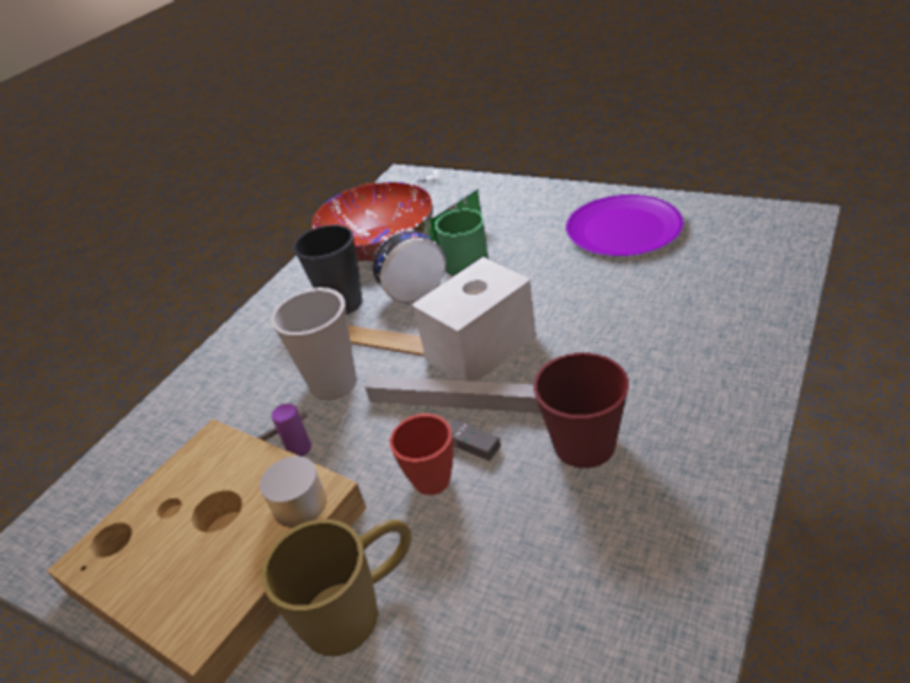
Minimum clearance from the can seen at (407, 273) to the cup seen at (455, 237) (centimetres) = 1 cm
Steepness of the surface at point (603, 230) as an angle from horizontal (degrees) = 0 deg
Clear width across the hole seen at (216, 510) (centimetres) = 5 cm
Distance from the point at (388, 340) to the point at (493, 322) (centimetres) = 15 cm
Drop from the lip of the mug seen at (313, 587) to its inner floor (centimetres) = 8 cm
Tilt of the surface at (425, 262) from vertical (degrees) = 0 deg
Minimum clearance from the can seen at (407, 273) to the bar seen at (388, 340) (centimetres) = 4 cm
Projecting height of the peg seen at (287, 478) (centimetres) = 4 cm
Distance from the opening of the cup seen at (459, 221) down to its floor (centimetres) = 6 cm
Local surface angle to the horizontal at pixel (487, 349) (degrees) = 90 deg
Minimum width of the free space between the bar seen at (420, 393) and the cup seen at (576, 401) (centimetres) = 1 cm
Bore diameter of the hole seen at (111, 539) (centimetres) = 4 cm
